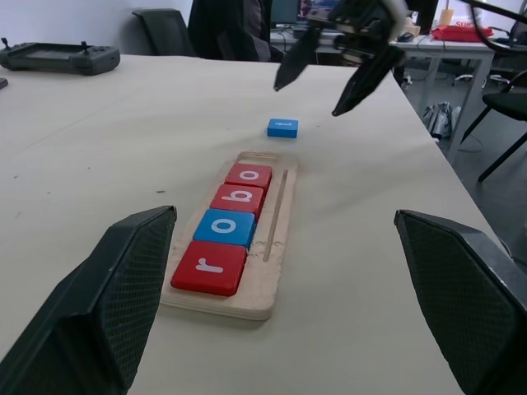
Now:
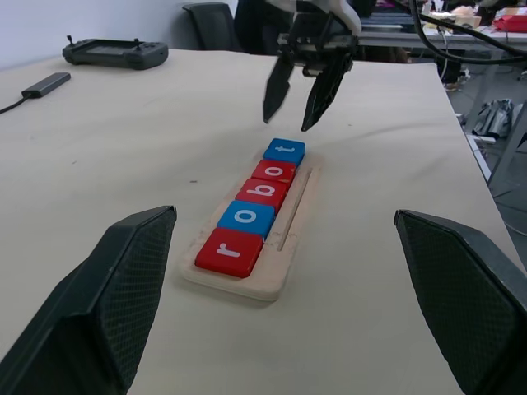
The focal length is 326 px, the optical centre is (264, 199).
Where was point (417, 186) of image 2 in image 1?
[393, 185]
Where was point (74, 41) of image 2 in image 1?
[10, 45]
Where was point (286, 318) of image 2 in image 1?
[282, 338]
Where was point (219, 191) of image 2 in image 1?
[191, 201]
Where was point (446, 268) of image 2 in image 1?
on the gripper
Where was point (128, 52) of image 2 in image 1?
[74, 56]
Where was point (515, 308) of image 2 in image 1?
on the gripper
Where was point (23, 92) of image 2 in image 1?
out of view
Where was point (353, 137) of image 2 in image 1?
[324, 138]
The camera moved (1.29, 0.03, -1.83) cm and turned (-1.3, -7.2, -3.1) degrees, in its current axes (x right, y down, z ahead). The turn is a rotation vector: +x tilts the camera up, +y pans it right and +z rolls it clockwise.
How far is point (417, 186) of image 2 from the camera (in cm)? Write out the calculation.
Same point in image 1: (393, 185)
Lens distortion: small
Without the rotation = (393, 185) rotated by (1.3, 7.2, 3.1) degrees = (444, 185)
Shift in x = 444 - 417 = 27 px
Pixels from centre = 444 - 264 = 180 px
Depth = (focal length · move right - pixels from centre · move ahead) / shift = (326 · 1.29 - 180 · (-1.83)) / 27 = (420.54 - (-329.4)) / 27 = 749.94 / 27 = 27.8 cm
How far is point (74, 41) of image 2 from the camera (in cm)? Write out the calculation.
Same point in image 1: (10, 45)
Lens distortion: too large to triangulate
Depth by eye ≈ 77.4 cm
